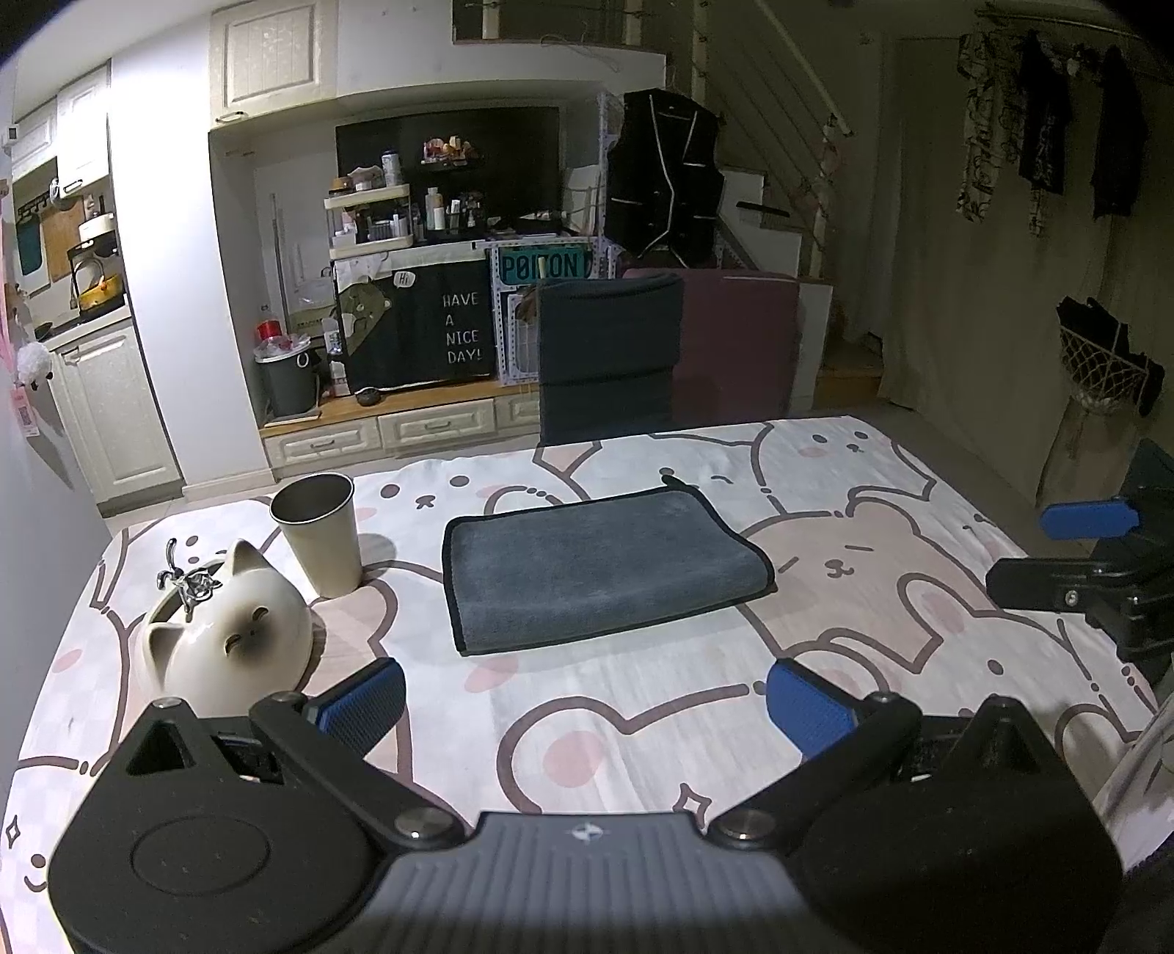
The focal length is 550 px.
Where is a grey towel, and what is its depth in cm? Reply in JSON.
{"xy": [599, 566], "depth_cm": 53.5}
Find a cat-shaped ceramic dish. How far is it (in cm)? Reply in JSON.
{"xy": [228, 639], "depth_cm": 34.7}
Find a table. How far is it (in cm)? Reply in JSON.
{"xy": [844, 588], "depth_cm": 52.8}
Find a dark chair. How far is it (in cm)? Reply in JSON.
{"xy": [610, 353], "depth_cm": 132.0}
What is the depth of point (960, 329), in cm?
224.7
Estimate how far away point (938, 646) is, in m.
0.458
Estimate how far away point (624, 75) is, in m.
1.492
